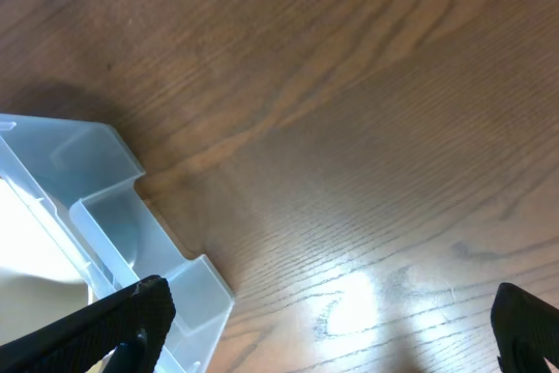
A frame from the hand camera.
Along the camera's viewing axis, the container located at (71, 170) is 10.9 inches out.
